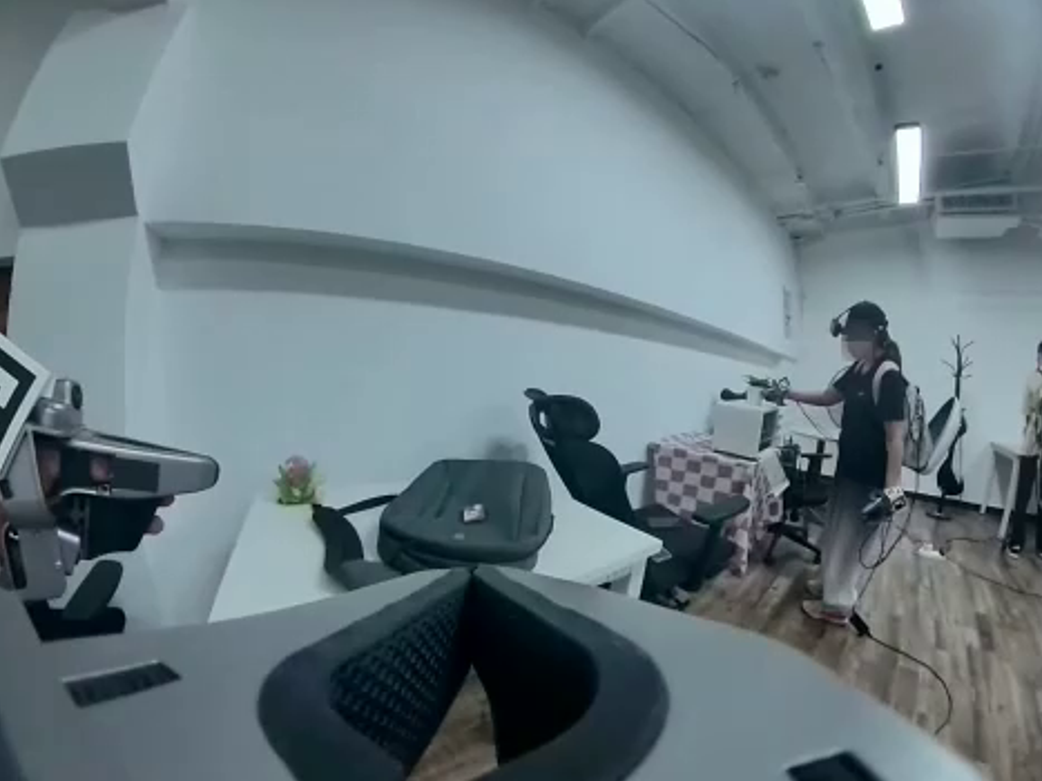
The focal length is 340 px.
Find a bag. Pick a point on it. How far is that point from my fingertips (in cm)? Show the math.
Where the fingertips would meet: pixel (457, 558), depth: about 10.7 cm
Bag: pixel (465, 514), depth: about 67.8 cm
Ahead = object depth - fingertip depth = 67.8 - 10.7 = 57.1 cm
Right of the fingertips: about -2.0 cm
Down from the fingertips: about 18.4 cm
Distance = sqrt(ahead^2 + right^2 + down^2) = sqrt(57.1^2 + (-2.0)^2 + 18.4^2) = 60.0 cm
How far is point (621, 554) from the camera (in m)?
0.602
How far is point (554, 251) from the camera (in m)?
1.253
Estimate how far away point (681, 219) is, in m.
1.741
